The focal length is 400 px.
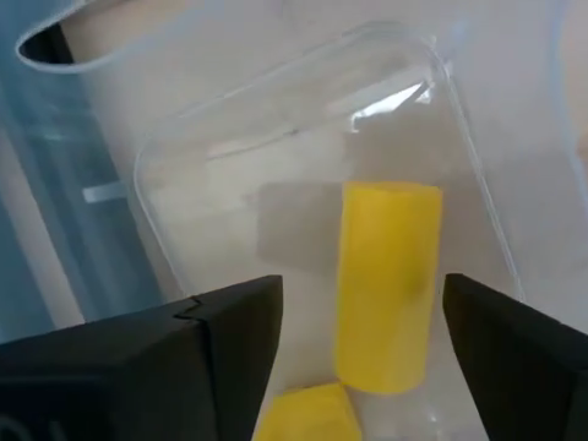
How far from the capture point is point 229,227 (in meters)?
0.15

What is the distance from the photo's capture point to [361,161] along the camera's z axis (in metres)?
0.14

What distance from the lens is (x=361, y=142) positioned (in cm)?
13.7

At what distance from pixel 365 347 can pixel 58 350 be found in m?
0.09

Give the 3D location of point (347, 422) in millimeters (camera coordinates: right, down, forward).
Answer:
(20, 76, 147)

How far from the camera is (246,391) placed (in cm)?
7.8

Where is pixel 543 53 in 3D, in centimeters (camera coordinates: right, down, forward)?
(7.9, -5.3, 12.0)

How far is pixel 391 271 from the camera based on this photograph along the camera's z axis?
11.2 centimetres

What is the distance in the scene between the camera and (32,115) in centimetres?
14.2

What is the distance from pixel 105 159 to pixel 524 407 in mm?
154

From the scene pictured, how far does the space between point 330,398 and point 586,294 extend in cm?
10.0

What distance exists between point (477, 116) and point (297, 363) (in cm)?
11.4

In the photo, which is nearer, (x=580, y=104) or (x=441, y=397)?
(x=580, y=104)

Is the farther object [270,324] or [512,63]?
[512,63]

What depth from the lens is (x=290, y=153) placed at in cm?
14.4

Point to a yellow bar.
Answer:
(387, 284)

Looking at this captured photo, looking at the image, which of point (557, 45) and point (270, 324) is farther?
point (557, 45)

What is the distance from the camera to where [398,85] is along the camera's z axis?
0.13 metres
